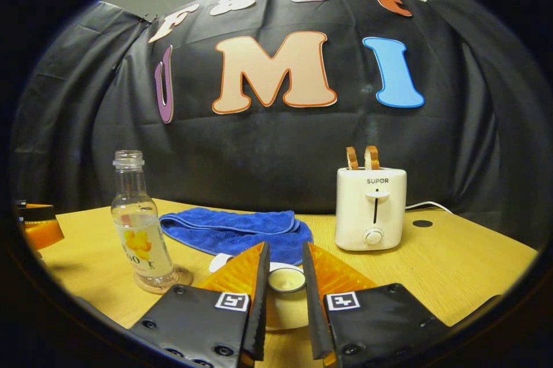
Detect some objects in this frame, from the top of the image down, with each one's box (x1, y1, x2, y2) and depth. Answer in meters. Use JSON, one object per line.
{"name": "bread slice", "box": [365, 146, 380, 170], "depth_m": 0.379}
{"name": "bread slice", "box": [346, 146, 359, 170], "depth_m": 0.384}
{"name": "white toaster", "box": [335, 167, 406, 251], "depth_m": 0.288}
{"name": "blue towel", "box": [160, 208, 313, 265], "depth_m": 0.363}

